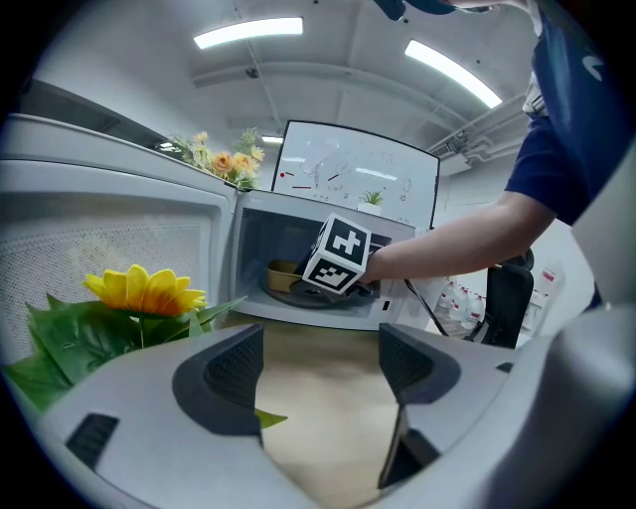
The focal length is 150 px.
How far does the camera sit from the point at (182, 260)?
5.7 in.
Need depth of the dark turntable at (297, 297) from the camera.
12.3 in.
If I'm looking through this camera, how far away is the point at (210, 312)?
4.0 in.
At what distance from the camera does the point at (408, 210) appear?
38.0 in.
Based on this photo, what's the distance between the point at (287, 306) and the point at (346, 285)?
5.7 in.
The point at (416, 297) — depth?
10.4 in.
